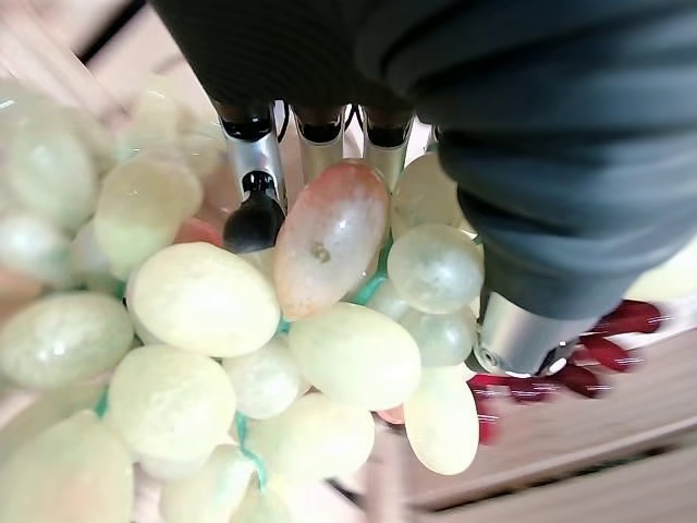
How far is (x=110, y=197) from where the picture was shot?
0.317 feet

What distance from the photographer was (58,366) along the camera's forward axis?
3.75 inches

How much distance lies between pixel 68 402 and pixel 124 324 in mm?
25

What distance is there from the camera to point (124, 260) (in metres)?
0.10

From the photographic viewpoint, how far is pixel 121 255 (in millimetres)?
99

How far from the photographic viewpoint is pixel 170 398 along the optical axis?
0.285ft

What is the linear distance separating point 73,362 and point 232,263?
0.06m

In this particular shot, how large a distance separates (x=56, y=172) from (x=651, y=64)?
142 mm

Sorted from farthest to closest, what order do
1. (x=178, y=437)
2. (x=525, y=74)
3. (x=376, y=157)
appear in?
(x=376, y=157) → (x=178, y=437) → (x=525, y=74)

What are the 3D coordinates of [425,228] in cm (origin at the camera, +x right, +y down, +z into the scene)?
(1.6, -1.2, 8.0)

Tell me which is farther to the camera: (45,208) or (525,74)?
(45,208)

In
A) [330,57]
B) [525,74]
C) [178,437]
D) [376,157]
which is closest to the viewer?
[525,74]

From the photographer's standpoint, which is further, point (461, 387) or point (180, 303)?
point (461, 387)

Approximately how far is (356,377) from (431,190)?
0.193 feet

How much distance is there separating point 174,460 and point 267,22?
0.10 meters

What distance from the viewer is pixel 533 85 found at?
0.04 meters

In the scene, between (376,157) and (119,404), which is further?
(376,157)

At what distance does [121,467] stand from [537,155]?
11.9 cm

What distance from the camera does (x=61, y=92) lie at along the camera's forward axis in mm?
154

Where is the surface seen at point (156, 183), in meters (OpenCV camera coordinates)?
(-0.066, -0.032, 0.113)

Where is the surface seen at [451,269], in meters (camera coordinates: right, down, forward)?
(0.021, -0.002, 0.073)

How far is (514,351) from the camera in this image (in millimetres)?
83

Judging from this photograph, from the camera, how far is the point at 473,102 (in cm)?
4.6
